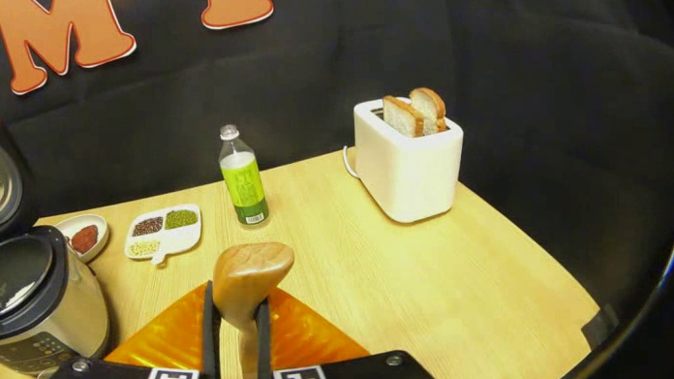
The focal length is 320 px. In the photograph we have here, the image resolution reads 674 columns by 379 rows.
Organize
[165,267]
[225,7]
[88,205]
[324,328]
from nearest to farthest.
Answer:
[324,328] → [165,267] → [225,7] → [88,205]

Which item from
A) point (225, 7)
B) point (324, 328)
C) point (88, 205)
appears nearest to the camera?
point (324, 328)

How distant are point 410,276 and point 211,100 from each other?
0.577m

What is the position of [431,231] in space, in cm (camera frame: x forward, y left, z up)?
(49.2, -15.9, -7.9)

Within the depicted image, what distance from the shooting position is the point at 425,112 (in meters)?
0.464

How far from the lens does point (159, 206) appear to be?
0.636 m

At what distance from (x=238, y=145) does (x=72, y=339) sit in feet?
1.336

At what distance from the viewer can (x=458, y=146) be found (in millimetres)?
435

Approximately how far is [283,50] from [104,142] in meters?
0.506

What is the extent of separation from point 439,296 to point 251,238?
33.4 cm

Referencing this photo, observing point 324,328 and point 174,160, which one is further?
point 174,160

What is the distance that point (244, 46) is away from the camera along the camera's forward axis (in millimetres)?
588

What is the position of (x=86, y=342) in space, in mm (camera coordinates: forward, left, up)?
(234, 263, -227)

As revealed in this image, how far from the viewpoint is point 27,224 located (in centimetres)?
28.5

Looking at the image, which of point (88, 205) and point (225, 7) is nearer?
point (225, 7)

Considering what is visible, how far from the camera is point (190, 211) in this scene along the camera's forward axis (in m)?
0.590

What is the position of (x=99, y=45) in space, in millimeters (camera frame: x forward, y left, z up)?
(452, 499, 357)

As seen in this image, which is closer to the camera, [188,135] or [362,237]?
[362,237]

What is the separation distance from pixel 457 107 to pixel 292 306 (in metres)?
0.854

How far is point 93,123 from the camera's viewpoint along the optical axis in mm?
543

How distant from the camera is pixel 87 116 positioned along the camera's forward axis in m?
0.528

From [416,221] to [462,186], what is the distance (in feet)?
0.456

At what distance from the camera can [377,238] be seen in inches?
19.56
